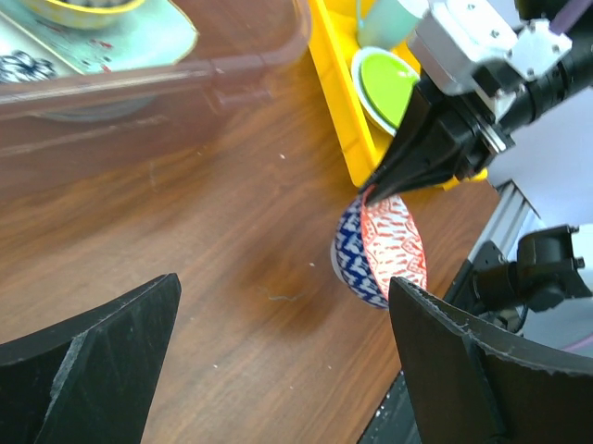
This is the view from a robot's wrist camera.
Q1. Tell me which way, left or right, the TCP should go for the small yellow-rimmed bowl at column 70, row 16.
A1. left

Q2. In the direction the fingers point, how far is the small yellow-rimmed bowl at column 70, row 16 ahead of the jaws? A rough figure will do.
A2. 22 centimeters

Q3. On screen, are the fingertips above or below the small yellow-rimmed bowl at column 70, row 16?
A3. below

